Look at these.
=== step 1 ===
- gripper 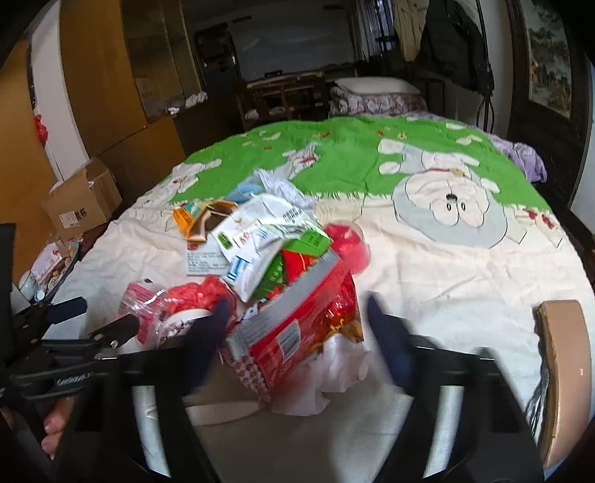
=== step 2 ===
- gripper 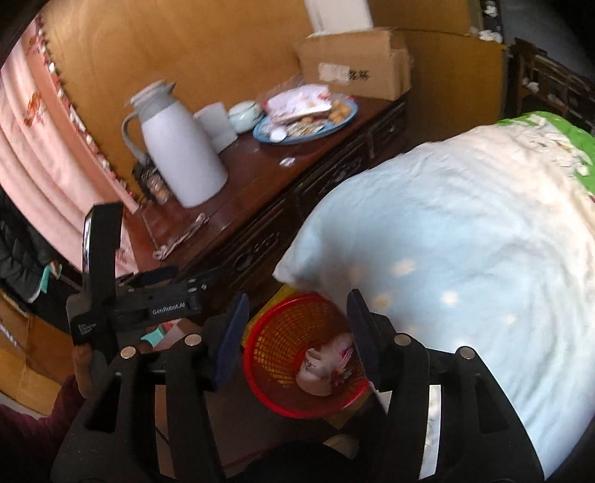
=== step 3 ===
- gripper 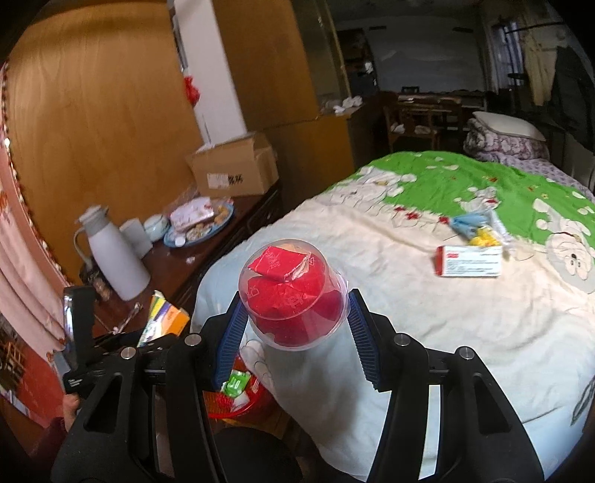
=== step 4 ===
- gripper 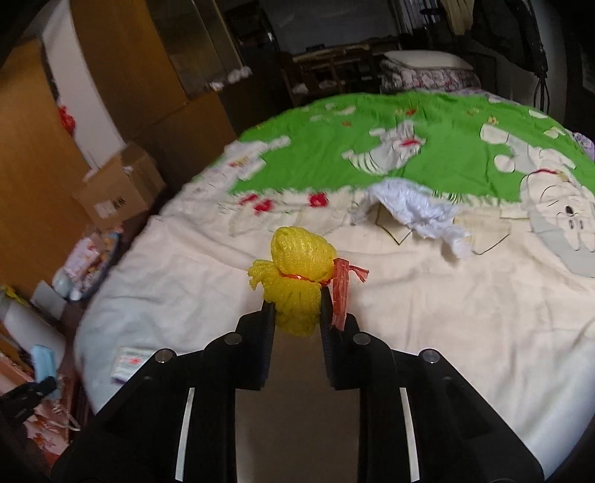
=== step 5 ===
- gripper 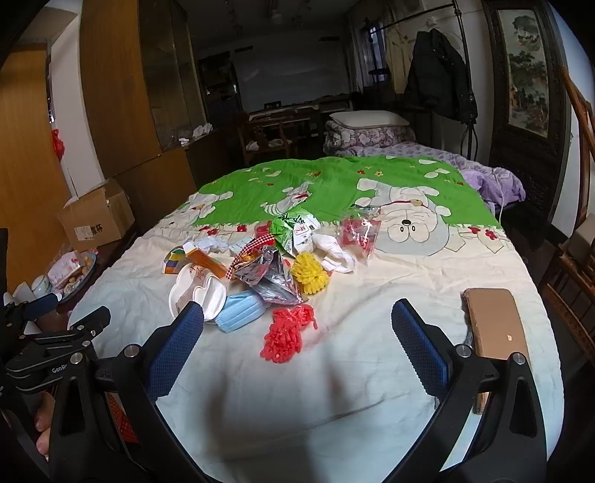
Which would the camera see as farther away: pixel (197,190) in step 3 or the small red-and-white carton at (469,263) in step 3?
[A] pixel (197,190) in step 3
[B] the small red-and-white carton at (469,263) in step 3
A
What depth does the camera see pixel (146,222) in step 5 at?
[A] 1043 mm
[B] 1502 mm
A
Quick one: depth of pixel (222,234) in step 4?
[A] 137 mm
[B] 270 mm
B
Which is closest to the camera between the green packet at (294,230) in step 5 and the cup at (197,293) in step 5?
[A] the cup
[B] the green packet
A
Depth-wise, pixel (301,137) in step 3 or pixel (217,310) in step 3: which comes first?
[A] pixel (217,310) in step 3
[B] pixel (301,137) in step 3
A
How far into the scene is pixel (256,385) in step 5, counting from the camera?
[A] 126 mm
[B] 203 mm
B
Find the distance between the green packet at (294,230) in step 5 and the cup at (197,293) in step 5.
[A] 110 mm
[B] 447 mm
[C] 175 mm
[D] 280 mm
C
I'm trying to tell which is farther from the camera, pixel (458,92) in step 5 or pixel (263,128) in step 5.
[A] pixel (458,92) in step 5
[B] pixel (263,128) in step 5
B
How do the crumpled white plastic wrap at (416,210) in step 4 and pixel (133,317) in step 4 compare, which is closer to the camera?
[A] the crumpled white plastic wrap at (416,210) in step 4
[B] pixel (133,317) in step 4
A
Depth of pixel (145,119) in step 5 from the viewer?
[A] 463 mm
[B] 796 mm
B
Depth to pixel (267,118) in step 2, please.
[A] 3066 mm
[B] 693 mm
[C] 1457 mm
B
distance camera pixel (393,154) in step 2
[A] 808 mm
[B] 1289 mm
A
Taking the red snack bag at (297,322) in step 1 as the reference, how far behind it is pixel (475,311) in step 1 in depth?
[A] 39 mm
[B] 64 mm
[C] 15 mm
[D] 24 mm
A
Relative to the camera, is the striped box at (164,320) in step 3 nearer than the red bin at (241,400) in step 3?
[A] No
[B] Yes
B
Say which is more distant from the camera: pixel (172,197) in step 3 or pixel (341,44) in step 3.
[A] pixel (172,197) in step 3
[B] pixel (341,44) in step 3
B
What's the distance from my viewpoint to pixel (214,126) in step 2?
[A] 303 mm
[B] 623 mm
B
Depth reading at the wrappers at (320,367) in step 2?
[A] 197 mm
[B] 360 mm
B
